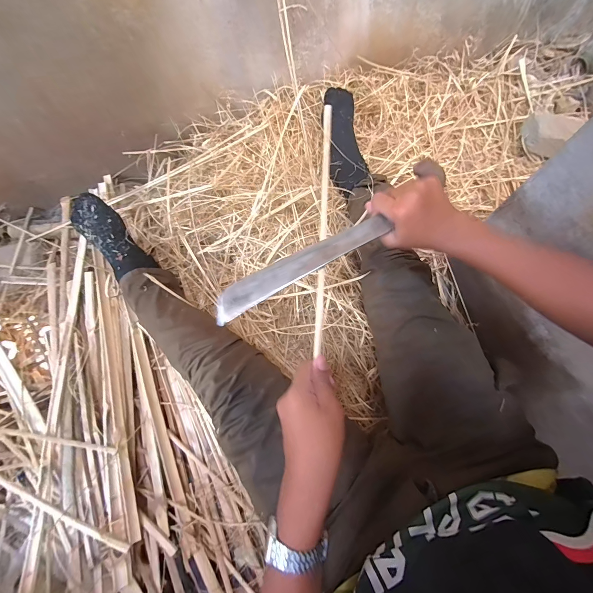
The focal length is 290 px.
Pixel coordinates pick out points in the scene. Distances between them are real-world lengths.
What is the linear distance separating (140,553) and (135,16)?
1.034m

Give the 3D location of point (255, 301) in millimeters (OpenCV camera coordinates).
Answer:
(-48, 4, 353)

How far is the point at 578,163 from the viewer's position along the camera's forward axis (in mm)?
338

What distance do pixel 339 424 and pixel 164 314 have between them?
1.457 ft

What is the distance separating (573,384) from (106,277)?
0.988m

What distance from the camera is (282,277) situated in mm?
362

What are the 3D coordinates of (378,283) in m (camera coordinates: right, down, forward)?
(0.156, -0.027, 0.537)

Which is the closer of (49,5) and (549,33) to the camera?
(49,5)

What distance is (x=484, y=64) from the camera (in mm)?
823

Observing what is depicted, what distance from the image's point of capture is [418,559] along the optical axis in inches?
10.36

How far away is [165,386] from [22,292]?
1.680 feet

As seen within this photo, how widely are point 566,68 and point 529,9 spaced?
0.209 metres

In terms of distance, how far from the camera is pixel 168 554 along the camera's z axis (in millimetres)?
610

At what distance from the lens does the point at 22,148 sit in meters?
0.719

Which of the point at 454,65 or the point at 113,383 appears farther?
the point at 454,65

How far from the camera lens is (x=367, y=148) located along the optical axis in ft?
2.603

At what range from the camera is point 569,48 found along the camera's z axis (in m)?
0.810

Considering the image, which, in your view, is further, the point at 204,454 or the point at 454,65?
the point at 454,65

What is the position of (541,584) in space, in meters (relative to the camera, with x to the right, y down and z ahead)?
(0.151, 0.175, 0.179)

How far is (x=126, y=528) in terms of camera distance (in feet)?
1.953

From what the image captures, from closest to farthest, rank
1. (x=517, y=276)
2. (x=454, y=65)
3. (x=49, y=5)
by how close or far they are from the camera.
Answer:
1. (x=517, y=276)
2. (x=49, y=5)
3. (x=454, y=65)

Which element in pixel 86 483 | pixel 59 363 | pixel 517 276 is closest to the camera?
pixel 517 276

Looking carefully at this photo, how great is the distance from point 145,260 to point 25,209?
468 mm
